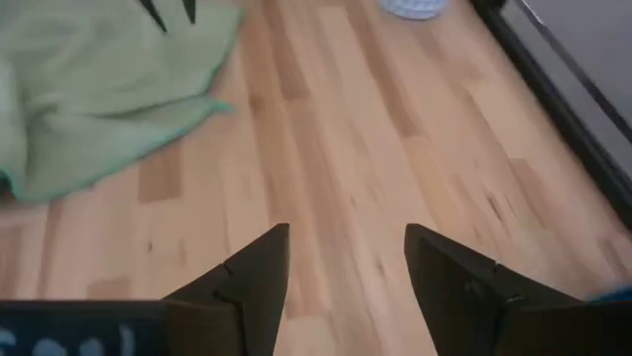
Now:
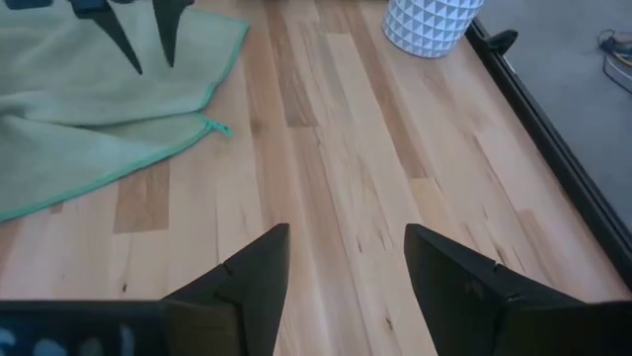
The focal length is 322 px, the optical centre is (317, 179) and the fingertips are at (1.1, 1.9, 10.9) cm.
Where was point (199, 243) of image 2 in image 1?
[210, 211]
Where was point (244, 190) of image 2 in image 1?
[246, 160]
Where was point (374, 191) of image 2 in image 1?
[366, 152]
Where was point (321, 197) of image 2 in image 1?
[316, 161]
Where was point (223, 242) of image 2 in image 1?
[230, 208]
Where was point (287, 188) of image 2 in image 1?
[285, 155]
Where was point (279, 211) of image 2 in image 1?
[278, 176]
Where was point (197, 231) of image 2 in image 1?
[207, 199]
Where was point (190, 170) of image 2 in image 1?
[198, 146]
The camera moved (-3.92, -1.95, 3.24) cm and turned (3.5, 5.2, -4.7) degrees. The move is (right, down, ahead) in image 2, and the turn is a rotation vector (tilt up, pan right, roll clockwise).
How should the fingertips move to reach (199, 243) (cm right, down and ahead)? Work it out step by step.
Match in image 1: (210, 211)
Lens distortion: small
Without the rotation = (210, 211) rotated by (-3.5, -5.2, 4.7) degrees = (172, 222)
Disparity in x = 172 - 199 = -27 px
Pixels from centre = 172 - 317 = -145 px
Depth = (focal length * move right - pixels from centre * move ahead) / disparity = (322 * (-3.92) - (-145) * 3.24) / (-27) = (-1262.24 - (-469.8)) / (-27) = -792.44 / (-27) = 29.3 cm
Right of the camera = (x - centre x) * depth / focal length = (199 - 317) * 29.3 / 322 = -10.7 cm
Down from the camera = (y - centre y) * depth / focal length = (243 - 179) * 29.3 / 322 = 5.8 cm
Offset = (right, down, depth) - fingertips = (-10.7, 5.8, 29.3) - (1.1, 1.9, 10.9) = (-11.8, 3.9, 18.4) cm
Between the fingers? no
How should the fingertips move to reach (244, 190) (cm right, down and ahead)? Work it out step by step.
Match in image 1: (246, 160)
Lens distortion: small
Without the rotation = (246, 160) rotated by (-3.5, -5.2, 4.7) degrees = (216, 172)
Disparity in x = 216 - 244 = -28 px
Pixels from centre = 216 - 317 = -101 px
Depth = (focal length * move right - pixels from centre * move ahead) / disparity = (322 * (-3.92) - (-101) * 3.24) / (-28) = (-1262.24 - (-327.24)) / (-28) = -935 / (-28) = 33.4 cm
Right of the camera = (x - centre x) * depth / focal length = (244 - 317) * 33.4 / 322 = -7.6 cm
Down from the camera = (y - centre y) * depth / focal length = (190 - 179) * 33.4 / 322 = 1.1 cm
Offset = (right, down, depth) - fingertips = (-7.6, 1.1, 33.4) - (1.1, 1.9, 10.9) = (-8.7, -0.8, 22.5) cm
Between the fingers? no
